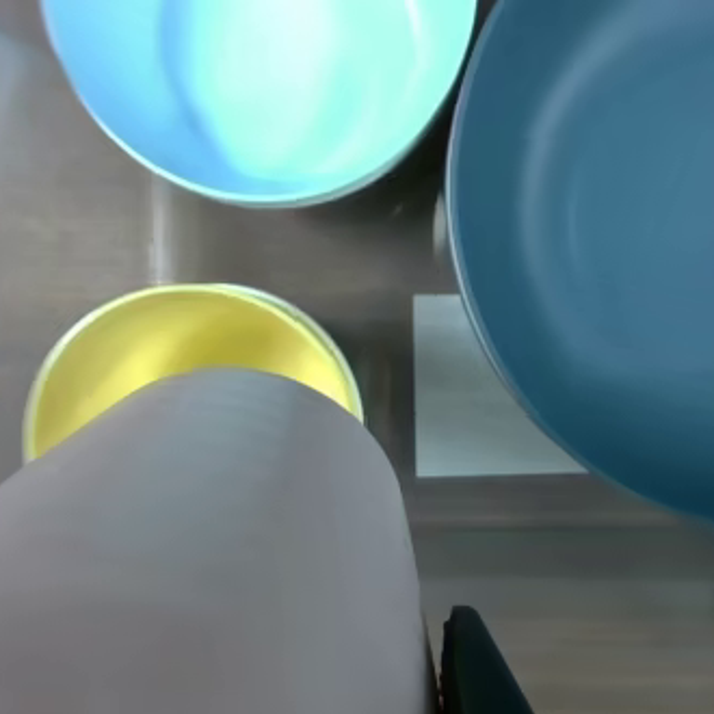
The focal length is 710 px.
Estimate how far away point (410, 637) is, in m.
0.08
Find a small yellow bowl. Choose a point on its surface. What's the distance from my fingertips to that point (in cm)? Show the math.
Where the fingertips would meet: at (431, 639), depth: about 9.5 cm
Small yellow bowl: at (178, 327), depth: about 18.6 cm
Forward = object depth - fingertip depth = 18.6 - 9.5 = 9.1 cm
Right of the fingertips: about -6.8 cm
Down from the fingertips: about -5.1 cm
Distance = sqrt(forward^2 + right^2 + down^2) = sqrt(9.1^2 + (-6.8)^2 + (-5.1)^2) = 12.5 cm
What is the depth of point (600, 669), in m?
0.29
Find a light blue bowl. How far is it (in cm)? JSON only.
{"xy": [269, 98], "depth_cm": 24.5}
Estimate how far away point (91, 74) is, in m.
0.21
